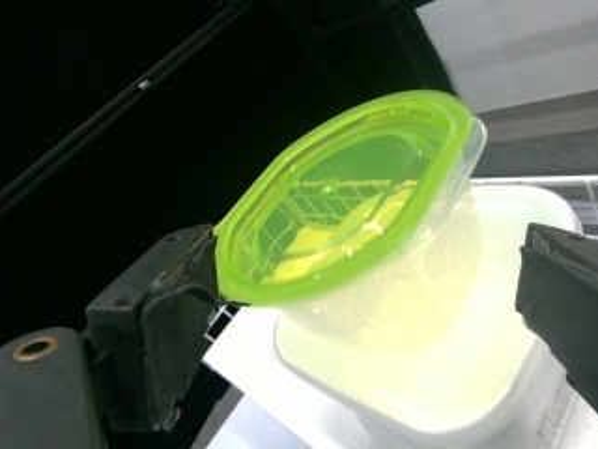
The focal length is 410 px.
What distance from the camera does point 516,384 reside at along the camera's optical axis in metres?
0.12

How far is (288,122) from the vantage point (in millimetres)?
1302

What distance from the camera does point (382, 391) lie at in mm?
145

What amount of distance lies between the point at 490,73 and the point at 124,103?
1.41m

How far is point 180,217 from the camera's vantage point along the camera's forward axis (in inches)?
44.85

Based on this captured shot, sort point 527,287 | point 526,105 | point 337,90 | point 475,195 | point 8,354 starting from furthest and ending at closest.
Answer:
point 526,105 > point 337,90 > point 475,195 > point 527,287 > point 8,354

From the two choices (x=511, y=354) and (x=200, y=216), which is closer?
(x=511, y=354)

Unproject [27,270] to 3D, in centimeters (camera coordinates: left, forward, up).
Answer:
(60.3, 95.2, -10.2)

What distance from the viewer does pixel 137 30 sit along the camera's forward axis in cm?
103.9

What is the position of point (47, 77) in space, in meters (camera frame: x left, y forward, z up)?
(0.558, 0.950, 0.328)

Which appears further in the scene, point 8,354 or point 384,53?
point 384,53

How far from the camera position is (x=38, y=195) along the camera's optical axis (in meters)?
0.95

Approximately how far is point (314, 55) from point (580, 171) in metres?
0.97

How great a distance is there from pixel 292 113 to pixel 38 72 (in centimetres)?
66.3

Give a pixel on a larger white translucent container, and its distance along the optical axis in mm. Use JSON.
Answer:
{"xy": [423, 356], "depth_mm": 145}

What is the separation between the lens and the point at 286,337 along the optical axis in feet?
0.64

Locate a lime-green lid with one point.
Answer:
[350,197]

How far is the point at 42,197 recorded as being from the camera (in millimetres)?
958

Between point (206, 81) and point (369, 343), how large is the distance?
1108 millimetres
